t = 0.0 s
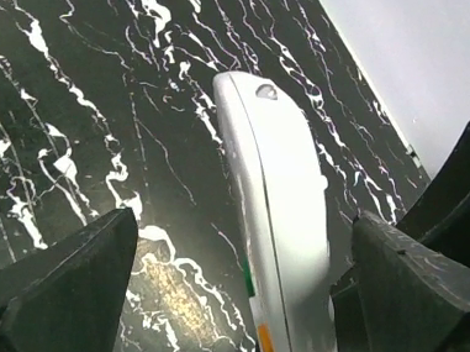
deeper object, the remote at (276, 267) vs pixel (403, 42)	pixel (403, 42)
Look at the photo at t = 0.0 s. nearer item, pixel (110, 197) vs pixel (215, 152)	pixel (110, 197)
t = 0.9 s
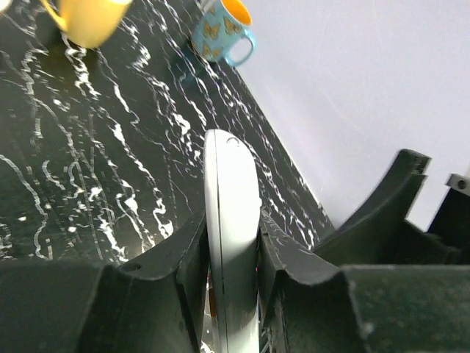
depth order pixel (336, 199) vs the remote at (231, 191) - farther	pixel (336, 199)
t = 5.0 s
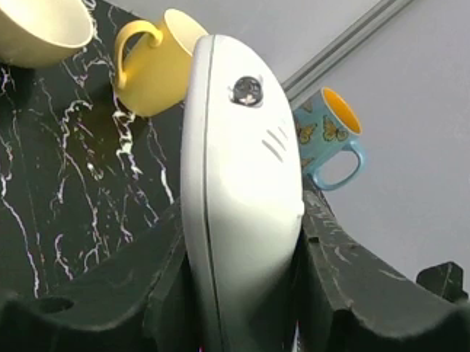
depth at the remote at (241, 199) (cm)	8.5
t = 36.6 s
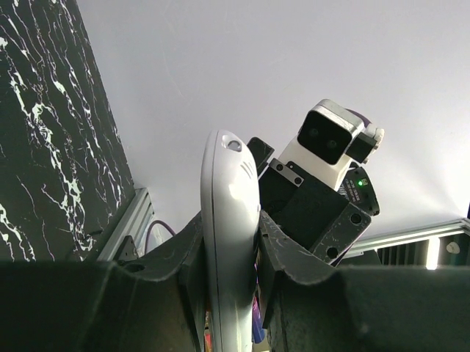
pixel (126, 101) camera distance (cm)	66.8
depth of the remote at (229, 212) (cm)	9.5
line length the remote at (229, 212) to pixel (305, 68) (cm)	66.3
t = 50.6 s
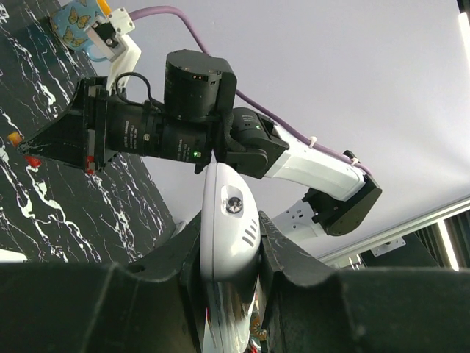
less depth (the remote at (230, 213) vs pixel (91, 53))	remote at (230, 213)
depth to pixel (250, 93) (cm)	80.5
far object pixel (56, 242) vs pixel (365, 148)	pixel (365, 148)
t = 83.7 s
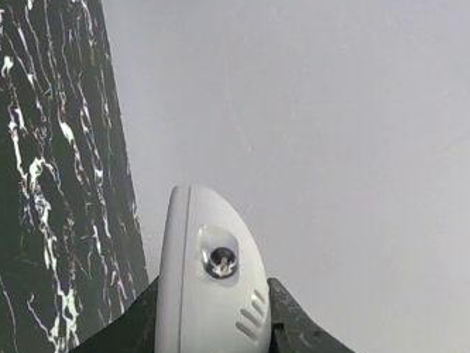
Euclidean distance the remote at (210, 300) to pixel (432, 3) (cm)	68.5
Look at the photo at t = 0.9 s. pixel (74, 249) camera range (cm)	32.0
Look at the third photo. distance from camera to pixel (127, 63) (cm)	59.7
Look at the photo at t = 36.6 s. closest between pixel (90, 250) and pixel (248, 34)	pixel (90, 250)
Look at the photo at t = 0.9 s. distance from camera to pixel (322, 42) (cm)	63.8
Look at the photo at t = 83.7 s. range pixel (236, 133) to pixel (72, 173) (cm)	28.0
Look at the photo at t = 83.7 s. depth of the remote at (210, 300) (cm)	8.7
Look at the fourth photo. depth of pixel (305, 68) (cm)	67.6
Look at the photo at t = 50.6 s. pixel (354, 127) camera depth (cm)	82.5
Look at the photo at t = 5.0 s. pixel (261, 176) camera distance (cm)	8.7
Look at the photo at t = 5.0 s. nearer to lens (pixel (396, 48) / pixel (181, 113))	pixel (181, 113)
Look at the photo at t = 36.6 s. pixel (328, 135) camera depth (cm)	23.4
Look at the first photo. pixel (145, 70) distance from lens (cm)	44.1
